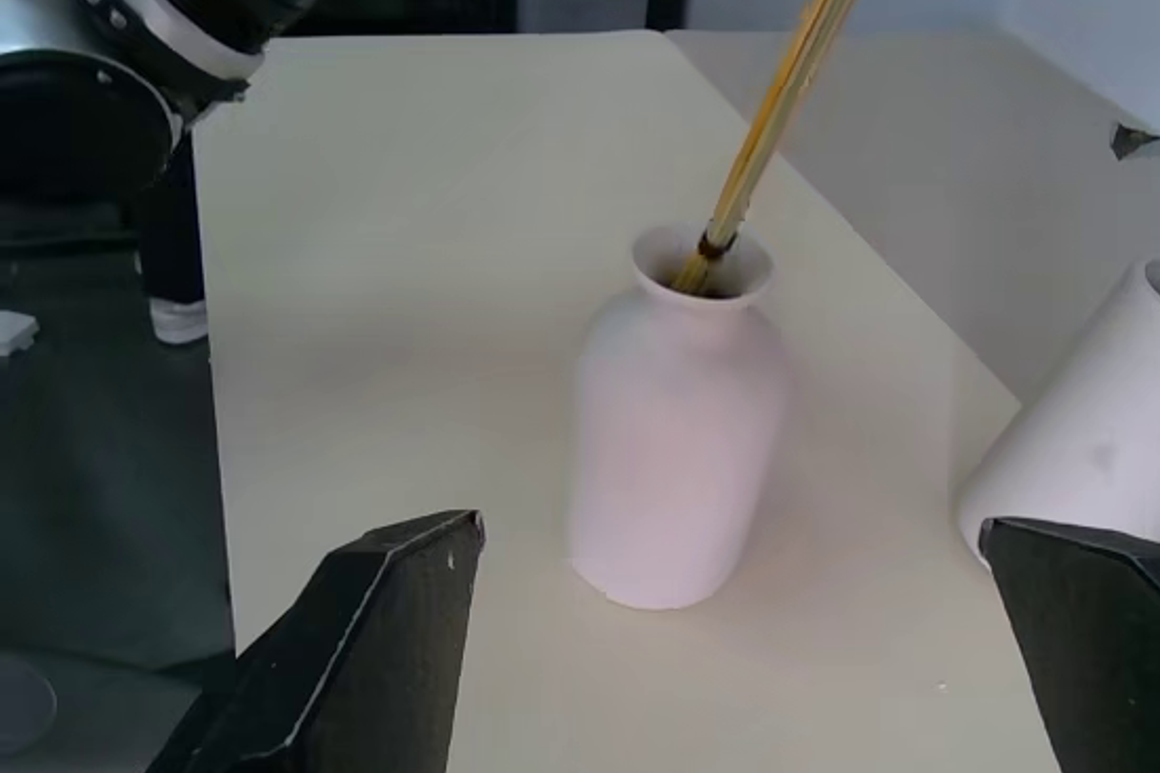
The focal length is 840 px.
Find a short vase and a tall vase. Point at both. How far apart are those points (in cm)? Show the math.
Short vase: at (670, 460), depth ≈ 27.4 cm
Tall vase: at (1114, 415), depth ≈ 30.1 cm
Gap in the image plane ≈ 16.2 cm
Depth gap = 30.1 - 27.4 = 2.7 cm
Distance = √(gap in the image plane² + depth gap²) = √(16.2² + 2.7²) = 16.4 cm
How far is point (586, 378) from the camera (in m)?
0.278
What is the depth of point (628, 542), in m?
0.309
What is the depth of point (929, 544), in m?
0.380
